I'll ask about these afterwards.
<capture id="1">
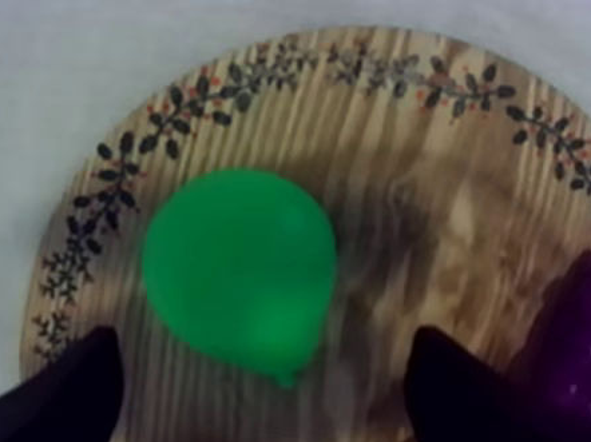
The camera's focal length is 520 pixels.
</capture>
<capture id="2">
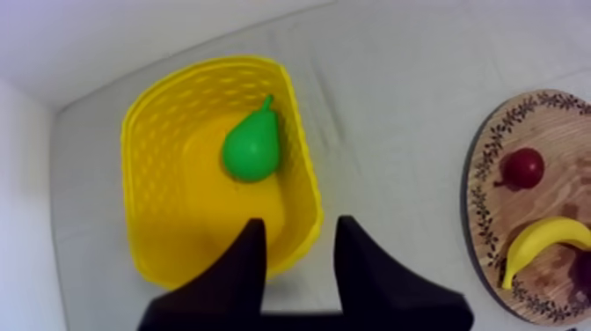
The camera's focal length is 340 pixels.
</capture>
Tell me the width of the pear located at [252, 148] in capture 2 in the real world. 5.8 centimetres.
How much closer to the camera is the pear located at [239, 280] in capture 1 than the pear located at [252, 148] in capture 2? 18.9 centimetres.
